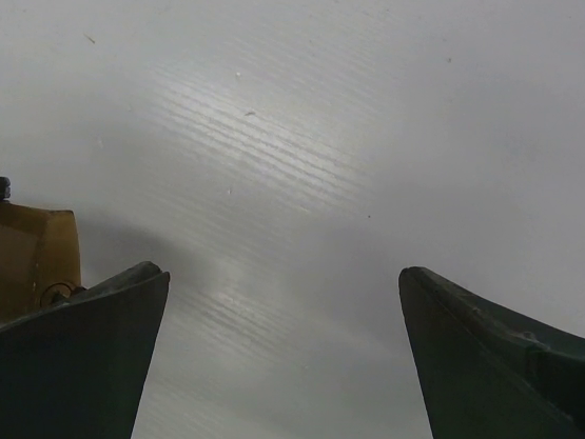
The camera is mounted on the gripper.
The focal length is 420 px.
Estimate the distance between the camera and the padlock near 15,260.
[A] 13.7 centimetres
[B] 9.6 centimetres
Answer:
A
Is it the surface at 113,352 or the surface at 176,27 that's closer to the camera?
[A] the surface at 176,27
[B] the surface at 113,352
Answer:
B
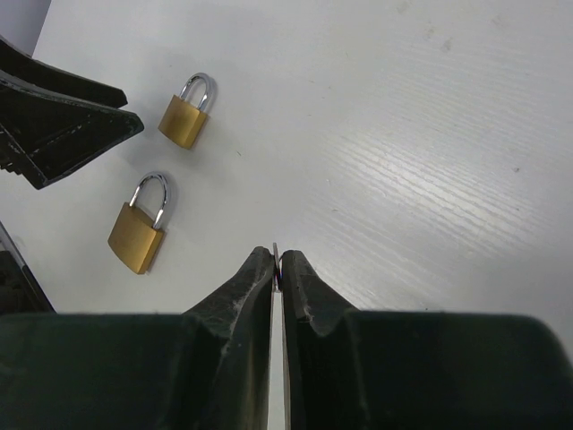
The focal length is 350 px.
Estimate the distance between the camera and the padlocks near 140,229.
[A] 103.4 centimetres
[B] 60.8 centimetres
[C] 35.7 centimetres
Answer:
C
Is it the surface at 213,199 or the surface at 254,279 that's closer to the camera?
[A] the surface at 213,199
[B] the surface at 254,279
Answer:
B
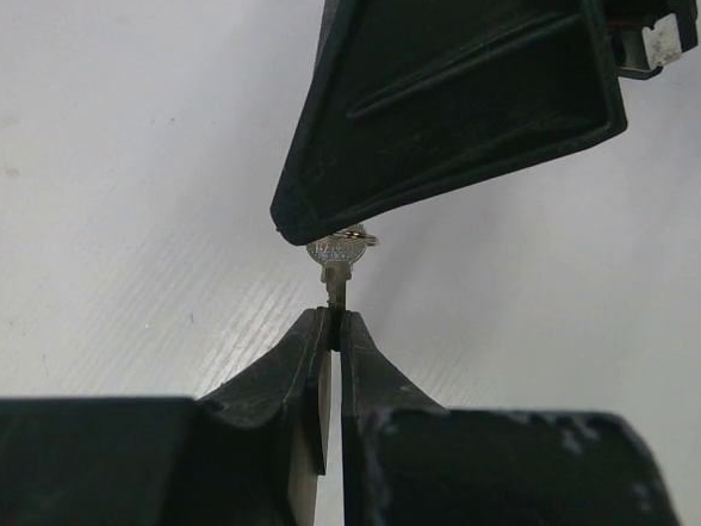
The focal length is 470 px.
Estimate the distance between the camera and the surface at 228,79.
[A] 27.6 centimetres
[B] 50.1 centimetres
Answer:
A
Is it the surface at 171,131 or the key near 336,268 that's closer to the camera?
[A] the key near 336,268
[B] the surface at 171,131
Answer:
A
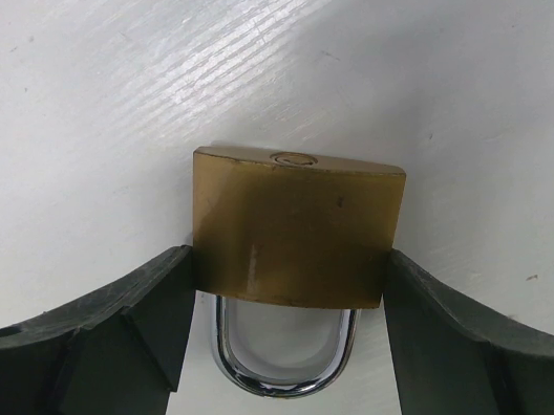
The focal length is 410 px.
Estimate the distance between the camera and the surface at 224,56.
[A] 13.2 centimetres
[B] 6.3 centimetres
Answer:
A
